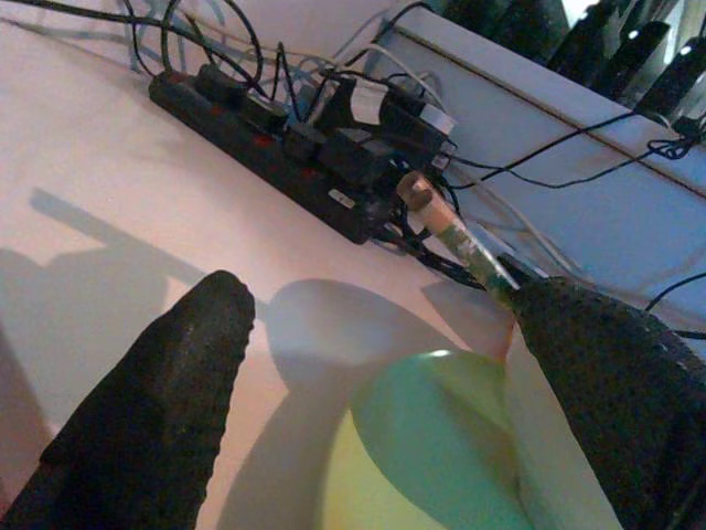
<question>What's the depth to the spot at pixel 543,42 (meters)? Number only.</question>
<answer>0.619</answer>
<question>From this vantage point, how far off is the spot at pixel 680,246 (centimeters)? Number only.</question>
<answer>47.3</answer>
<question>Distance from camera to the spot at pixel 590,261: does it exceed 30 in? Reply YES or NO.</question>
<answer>NO</answer>
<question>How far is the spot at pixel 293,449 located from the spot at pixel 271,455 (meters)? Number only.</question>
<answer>0.009</answer>
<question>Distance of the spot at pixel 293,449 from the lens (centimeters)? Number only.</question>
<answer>15.3</answer>
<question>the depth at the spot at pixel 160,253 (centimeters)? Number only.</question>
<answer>21.7</answer>
